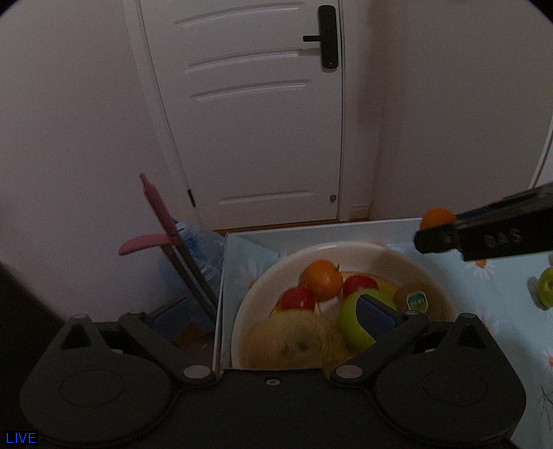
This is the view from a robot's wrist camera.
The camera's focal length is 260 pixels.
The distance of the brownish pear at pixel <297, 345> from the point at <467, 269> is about 245 millimetres.
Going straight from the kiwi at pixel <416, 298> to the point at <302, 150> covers 1037 millimetres.
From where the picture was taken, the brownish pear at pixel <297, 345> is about 157 millimetres away.
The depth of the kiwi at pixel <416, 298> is 193 millimetres.
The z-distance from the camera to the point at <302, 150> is 1124 millimetres.
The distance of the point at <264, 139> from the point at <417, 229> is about 936 millimetres.
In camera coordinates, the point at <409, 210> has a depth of 914 millimetres.
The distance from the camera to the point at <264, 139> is 1081 millimetres.
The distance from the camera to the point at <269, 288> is 239 millimetres.
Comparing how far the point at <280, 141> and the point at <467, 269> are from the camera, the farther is the point at <280, 141>.
